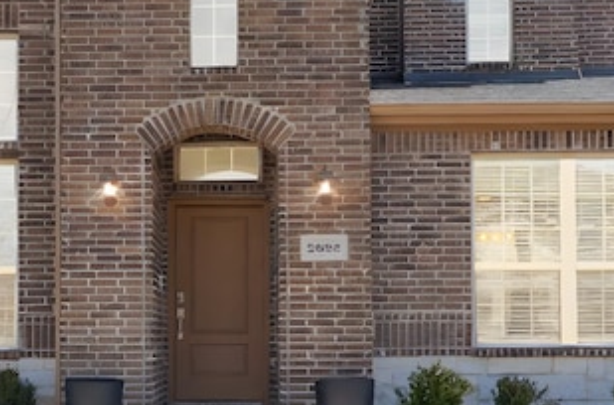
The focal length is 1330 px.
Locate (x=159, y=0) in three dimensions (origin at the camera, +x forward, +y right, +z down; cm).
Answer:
(1434, -160, -219)

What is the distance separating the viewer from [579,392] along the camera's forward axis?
1511 centimetres

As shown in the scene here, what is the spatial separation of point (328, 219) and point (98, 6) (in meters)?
3.40

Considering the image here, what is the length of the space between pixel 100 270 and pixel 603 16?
8995mm

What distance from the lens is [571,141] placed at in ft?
50.0

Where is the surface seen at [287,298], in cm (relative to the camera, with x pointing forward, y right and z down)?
(1424, -21, 102)

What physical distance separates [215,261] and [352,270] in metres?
2.27

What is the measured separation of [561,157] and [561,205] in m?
0.54

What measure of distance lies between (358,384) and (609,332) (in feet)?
11.3

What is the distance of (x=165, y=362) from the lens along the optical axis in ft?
51.4

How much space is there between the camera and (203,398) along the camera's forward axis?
15.9 m

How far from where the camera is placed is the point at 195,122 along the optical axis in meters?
14.3

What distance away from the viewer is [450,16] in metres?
18.7

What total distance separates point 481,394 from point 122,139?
4.89 meters

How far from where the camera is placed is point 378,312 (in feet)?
49.3

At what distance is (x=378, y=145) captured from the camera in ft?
49.6

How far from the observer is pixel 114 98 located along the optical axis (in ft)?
46.8

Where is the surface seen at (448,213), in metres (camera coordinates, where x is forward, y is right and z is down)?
(15.14, 1.59, 0.12)
